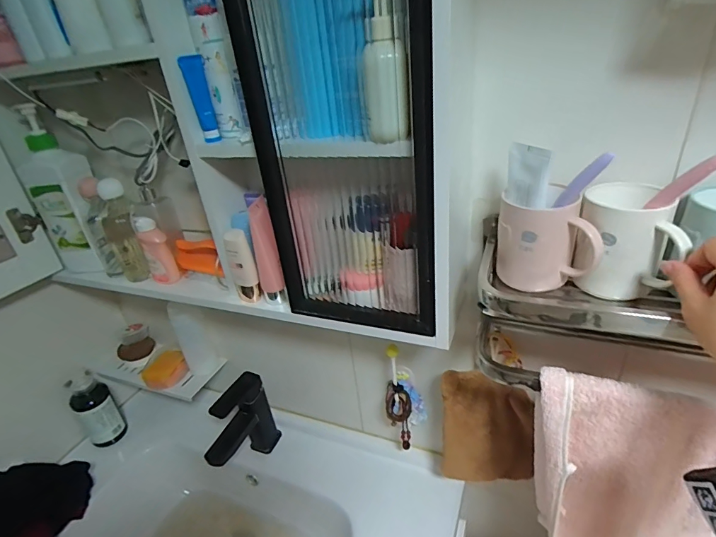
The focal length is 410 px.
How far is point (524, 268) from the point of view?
1.432 ft

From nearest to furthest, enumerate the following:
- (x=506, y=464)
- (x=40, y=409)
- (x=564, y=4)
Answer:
(x=564, y=4)
(x=506, y=464)
(x=40, y=409)

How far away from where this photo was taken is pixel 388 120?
38.8 centimetres

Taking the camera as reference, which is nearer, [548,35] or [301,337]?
[548,35]

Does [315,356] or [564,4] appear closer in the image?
[564,4]

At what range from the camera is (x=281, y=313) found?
57.7 cm

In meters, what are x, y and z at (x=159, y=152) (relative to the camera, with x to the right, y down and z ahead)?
(-0.306, -0.178, 0.625)

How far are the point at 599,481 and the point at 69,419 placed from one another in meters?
0.89

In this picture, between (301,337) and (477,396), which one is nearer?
(477,396)

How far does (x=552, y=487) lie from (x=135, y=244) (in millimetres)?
684

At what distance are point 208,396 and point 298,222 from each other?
0.48m

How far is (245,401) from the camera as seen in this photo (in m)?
0.74

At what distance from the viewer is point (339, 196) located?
594 mm

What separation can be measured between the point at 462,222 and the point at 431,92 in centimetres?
18.9

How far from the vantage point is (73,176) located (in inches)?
26.98

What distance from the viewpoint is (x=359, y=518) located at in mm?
687

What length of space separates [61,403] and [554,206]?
897 millimetres

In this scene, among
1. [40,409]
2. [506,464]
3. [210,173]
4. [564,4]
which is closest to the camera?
[564,4]

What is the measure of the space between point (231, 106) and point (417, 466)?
2.200ft

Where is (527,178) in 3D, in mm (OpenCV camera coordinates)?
(169, -90, 405)

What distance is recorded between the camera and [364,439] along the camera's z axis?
2.592 feet

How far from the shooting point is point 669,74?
1.237ft

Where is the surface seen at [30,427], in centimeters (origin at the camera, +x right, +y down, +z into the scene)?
(-59.3, 28.7, 73.2)
